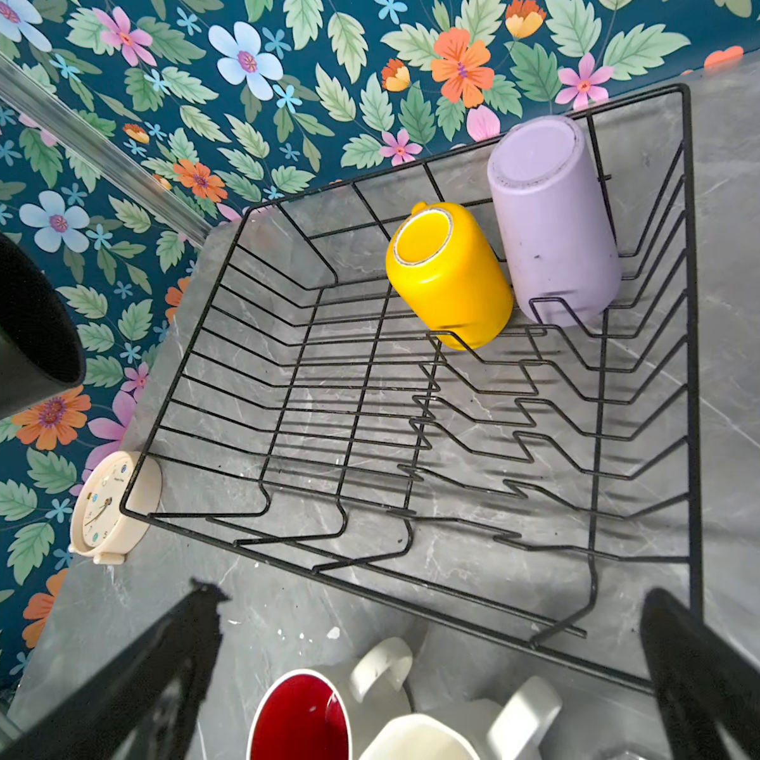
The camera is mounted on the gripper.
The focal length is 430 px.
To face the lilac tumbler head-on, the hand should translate 91 mm right and 31 mm up.
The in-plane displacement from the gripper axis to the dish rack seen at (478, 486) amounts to 46 mm right and 144 mm down.
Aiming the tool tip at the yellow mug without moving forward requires 18 mm right and 6 mm up.
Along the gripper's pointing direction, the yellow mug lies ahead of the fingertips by 243 mm.
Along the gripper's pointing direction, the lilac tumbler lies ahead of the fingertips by 221 mm.
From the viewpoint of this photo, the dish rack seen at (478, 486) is 338 mm away.
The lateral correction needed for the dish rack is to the right.
